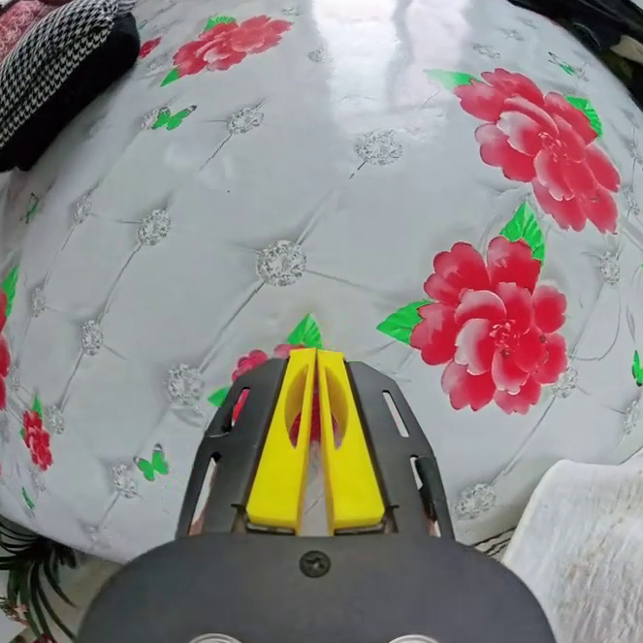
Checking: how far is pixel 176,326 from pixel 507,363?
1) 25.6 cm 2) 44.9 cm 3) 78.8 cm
1
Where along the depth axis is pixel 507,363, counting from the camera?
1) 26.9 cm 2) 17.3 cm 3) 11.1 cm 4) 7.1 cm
2
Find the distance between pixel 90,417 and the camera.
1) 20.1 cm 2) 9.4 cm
1
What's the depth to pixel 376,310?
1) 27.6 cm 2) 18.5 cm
2
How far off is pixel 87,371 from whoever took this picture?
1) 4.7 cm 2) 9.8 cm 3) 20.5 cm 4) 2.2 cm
3
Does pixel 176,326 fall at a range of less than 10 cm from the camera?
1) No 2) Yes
1
